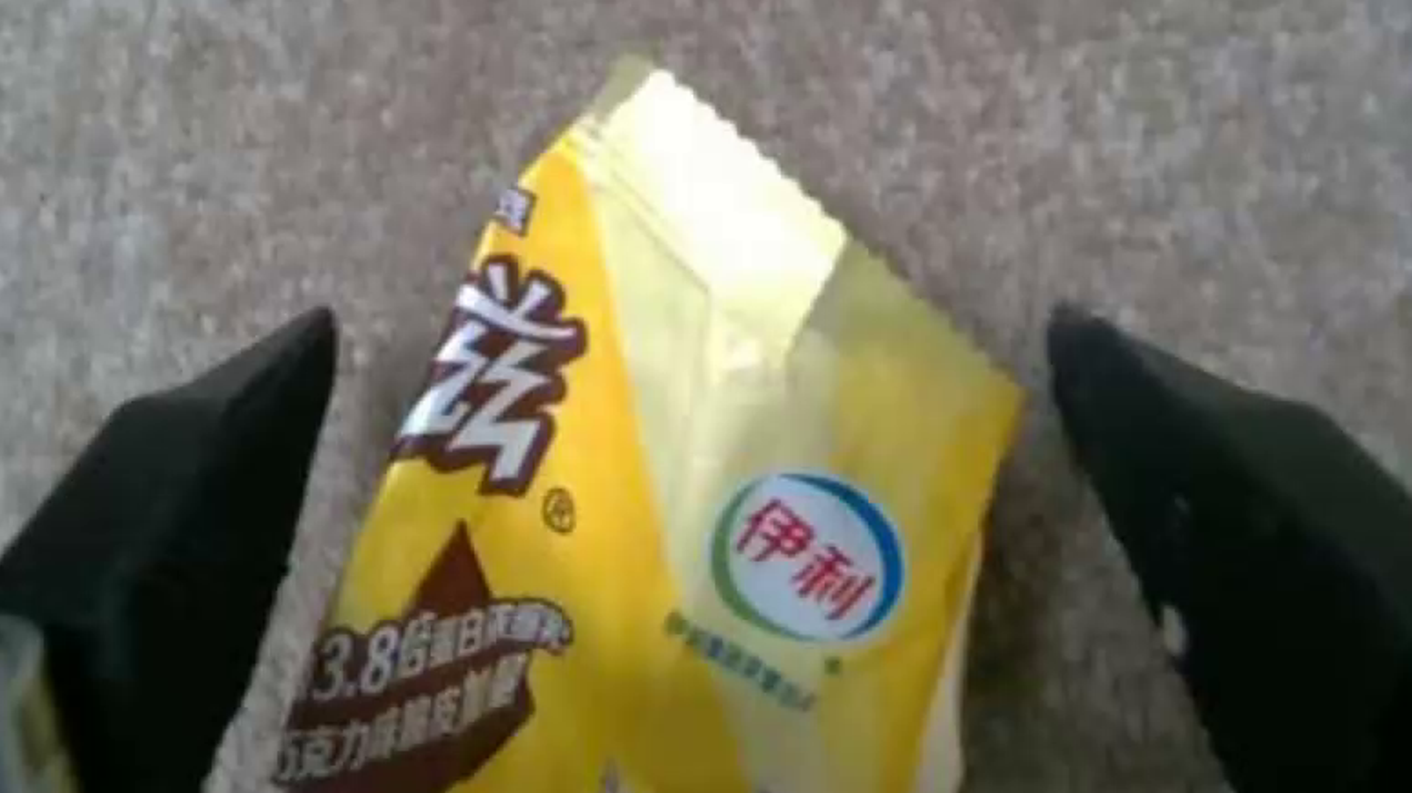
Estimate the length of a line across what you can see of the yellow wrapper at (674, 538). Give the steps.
Real size: about 6.7 cm
Edges: (375, 499), (976, 578)
Size in pixels = sqrt((976 - 375)^2 + (578 - 499)^2) = 606 px
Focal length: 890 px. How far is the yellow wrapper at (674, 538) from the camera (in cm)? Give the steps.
Depth = focal length * real size / size in pixels = 890 * 6.7 / 606 = 9.8 cm
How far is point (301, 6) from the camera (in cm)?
14.6
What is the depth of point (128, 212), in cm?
14.8
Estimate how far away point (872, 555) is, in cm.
9.8
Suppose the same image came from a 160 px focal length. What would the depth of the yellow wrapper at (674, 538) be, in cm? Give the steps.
Depth = focal length * real size / size in pixels = 160 * 6.7 / 606 = 1.8 cm
